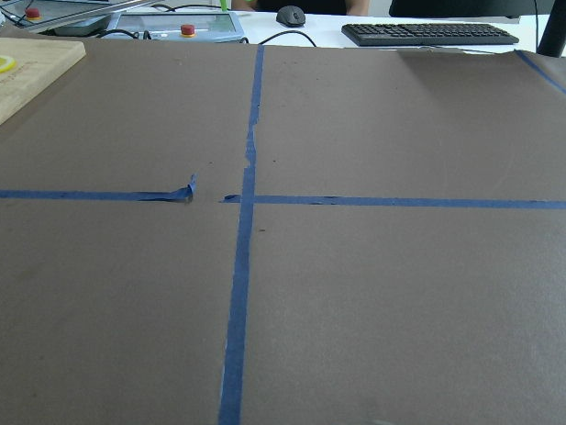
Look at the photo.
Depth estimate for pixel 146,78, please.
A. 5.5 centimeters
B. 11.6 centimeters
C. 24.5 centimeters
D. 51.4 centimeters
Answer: D. 51.4 centimeters
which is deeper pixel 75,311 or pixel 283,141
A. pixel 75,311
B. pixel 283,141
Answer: B. pixel 283,141
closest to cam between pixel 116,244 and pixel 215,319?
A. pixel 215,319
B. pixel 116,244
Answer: A. pixel 215,319
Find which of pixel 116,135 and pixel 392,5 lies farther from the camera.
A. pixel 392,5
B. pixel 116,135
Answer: A. pixel 392,5
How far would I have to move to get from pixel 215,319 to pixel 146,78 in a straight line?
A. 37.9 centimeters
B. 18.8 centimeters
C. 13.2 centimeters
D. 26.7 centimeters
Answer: A. 37.9 centimeters
